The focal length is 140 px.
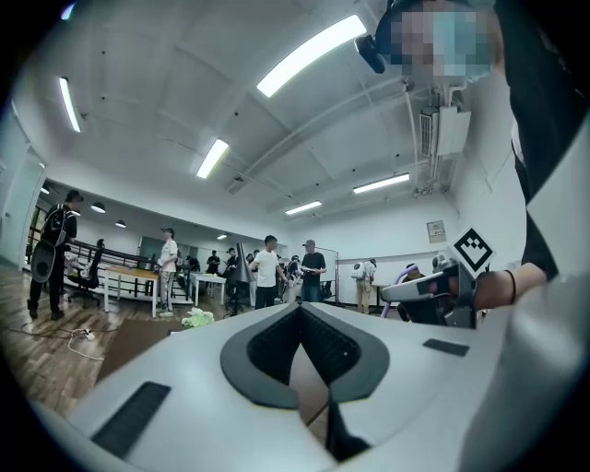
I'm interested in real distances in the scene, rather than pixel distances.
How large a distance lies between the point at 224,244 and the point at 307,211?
3.98 meters

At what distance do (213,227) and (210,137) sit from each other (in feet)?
7.65

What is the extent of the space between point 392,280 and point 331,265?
1.76 m

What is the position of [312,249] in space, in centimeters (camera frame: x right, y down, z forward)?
(30.5, 27.3, 270.3)

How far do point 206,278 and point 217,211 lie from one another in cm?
193.3

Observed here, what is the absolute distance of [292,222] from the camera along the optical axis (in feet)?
18.83

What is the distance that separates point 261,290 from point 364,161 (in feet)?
11.48

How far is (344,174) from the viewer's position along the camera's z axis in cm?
331.7

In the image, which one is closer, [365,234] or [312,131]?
[312,131]

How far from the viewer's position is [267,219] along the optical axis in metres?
5.14

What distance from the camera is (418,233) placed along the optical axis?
119.65 inches

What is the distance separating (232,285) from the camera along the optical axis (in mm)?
3072

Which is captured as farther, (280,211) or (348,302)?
(280,211)

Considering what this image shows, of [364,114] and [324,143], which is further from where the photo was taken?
[324,143]

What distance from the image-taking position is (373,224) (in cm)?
383.4

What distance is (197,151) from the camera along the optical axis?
2.58m

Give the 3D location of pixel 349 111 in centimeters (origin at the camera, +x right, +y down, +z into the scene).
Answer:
(88.8, -207.7, 177.4)

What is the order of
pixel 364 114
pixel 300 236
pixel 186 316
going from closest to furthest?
1. pixel 364 114
2. pixel 186 316
3. pixel 300 236

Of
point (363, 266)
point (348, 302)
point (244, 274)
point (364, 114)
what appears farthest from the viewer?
point (348, 302)

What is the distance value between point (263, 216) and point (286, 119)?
341.8cm

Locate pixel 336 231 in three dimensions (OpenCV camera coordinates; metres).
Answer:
(1.317, -0.121, 4.535)

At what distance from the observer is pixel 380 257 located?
3.59 metres

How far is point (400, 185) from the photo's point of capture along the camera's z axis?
121.93 inches
